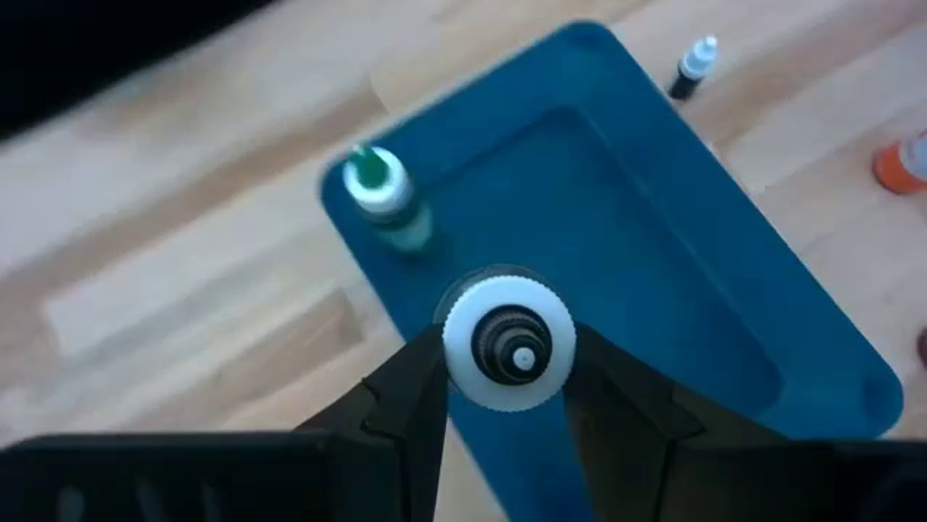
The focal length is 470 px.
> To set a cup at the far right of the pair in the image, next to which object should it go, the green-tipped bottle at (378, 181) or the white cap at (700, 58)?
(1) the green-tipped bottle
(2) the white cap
(2) the white cap
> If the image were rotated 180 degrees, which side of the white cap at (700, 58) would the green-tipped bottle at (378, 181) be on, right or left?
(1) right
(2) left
(1) right
